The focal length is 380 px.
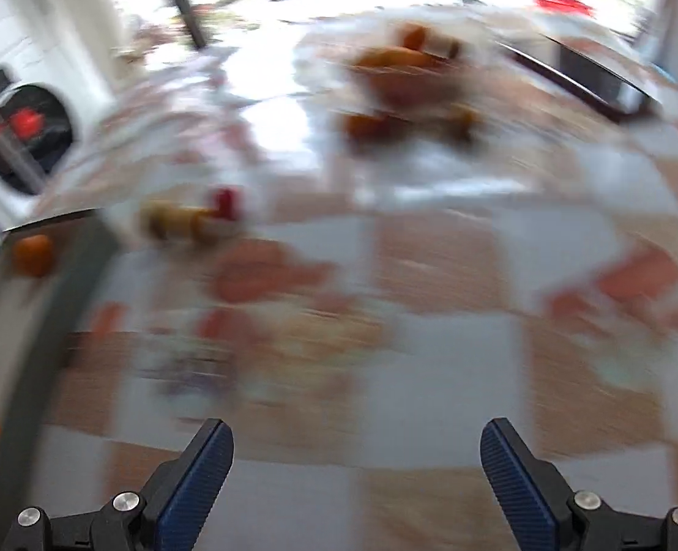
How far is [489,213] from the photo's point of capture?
0.602 ft

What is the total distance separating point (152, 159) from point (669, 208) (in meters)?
0.411

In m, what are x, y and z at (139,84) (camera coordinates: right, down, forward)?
(-0.347, -0.346, 0.531)

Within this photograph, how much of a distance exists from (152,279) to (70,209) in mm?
213

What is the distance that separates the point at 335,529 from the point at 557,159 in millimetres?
232

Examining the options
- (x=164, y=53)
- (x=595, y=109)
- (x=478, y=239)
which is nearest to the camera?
(x=478, y=239)

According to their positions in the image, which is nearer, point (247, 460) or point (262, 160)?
point (247, 460)

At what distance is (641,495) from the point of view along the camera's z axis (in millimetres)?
89

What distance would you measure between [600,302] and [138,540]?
187 mm

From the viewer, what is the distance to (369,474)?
0.408 ft

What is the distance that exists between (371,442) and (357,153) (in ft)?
0.581

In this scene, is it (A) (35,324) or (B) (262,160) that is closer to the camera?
(A) (35,324)

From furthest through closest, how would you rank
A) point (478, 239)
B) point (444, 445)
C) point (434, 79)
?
point (434, 79), point (478, 239), point (444, 445)

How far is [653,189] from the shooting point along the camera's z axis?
0.170 metres

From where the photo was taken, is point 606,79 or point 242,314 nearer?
point 242,314

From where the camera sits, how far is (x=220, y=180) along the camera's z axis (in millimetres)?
257

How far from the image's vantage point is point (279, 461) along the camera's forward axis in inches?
5.30

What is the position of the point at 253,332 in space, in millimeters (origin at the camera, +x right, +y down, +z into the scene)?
(-41, 27, 173)

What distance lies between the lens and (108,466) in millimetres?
148

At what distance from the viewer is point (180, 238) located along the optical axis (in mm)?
230

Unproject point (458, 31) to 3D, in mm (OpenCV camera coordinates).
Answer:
(92, -204, 250)

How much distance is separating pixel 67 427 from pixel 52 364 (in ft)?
0.147

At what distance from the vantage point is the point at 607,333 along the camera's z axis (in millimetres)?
131
